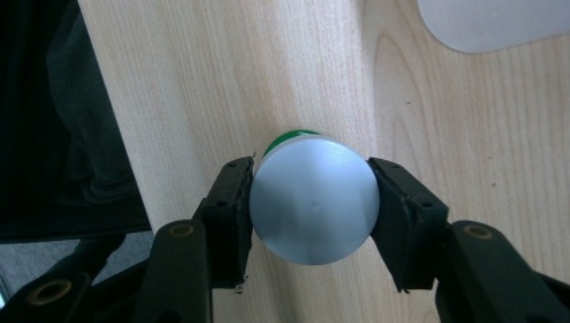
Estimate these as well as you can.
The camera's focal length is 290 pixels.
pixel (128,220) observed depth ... 10.3 inches
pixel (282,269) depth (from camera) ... 6.1 inches
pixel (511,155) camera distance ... 5.7 inches
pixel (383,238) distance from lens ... 3.3 inches
